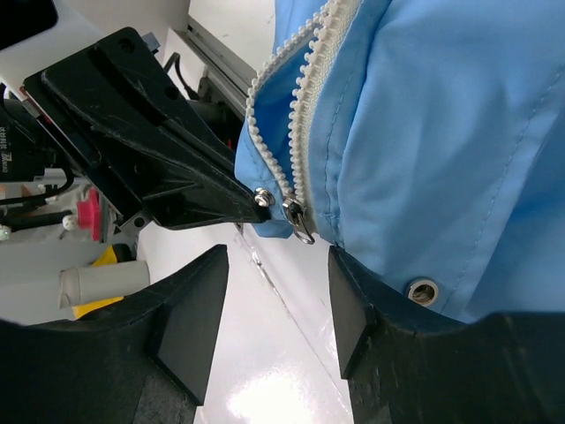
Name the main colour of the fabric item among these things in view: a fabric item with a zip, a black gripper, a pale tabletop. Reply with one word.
Blue

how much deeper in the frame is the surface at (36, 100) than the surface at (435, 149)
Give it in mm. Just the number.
52

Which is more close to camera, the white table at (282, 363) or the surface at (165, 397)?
surface at (165, 397)

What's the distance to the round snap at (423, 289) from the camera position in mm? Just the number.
133

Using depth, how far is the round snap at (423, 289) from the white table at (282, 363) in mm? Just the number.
312

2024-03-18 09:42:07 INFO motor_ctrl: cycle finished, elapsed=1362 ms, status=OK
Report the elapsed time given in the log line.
The elapsed time is 1362 ms.

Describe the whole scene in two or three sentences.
A black robotic gripper reaches in from the left and holds the edge of a blue fabric item near the end of its pale zip. The fabric lies over a shiny white surface, and a round metal snap shows on it at the lower right. Two dark gripper fingers appear at the bottom, with blurry equipment and cables in the background on the left.

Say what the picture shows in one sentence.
A black robotic gripper is handling a blue fabric item by its zip above a white surface, seen from between another gripper's dark fingers.

